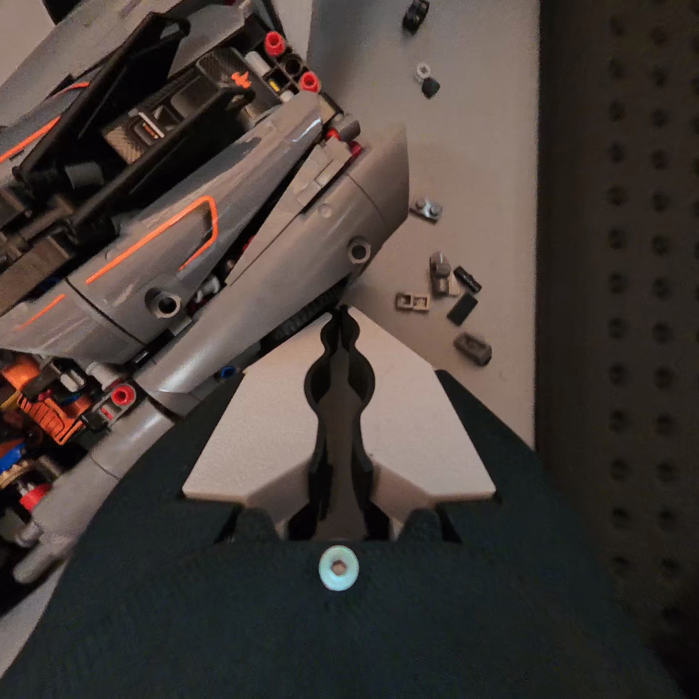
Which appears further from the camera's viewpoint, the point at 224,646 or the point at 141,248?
the point at 141,248

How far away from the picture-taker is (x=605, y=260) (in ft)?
0.515

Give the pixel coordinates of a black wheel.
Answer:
[306,316]

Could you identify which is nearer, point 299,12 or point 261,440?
point 261,440

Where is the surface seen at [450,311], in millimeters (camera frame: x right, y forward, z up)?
(51, 166, 20)

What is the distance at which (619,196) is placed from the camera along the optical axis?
6.27 inches

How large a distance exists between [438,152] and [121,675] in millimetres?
209

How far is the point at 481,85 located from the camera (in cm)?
17.5

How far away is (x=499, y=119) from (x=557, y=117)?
0.028 metres

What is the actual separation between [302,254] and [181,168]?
41mm

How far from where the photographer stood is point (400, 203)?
10.5 centimetres

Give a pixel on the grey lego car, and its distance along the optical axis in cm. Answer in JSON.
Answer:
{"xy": [189, 249], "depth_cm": 8.7}

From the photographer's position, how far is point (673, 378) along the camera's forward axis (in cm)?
15.9

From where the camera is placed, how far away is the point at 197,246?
0.088 m

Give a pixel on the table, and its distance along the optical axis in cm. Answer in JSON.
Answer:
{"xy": [469, 145], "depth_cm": 17.3}

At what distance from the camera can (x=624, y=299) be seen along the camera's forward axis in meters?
0.157

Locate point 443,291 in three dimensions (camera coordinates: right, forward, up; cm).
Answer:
(4.6, 16.1, 2.9)

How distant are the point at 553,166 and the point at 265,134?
15.6 cm

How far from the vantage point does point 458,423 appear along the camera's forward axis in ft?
0.260

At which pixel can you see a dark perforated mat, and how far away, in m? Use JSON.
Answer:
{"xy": [632, 249], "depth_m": 0.159}
